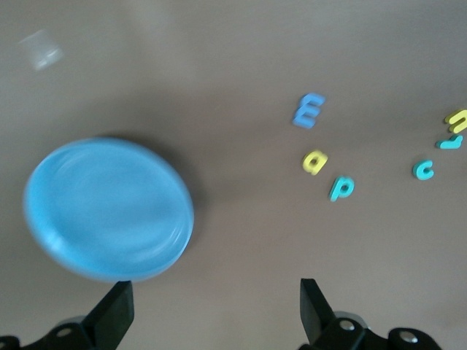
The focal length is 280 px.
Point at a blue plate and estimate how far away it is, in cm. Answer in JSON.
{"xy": [109, 208], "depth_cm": 36.3}
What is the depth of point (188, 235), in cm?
36.1
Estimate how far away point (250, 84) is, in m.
0.314
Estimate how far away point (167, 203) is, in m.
0.362
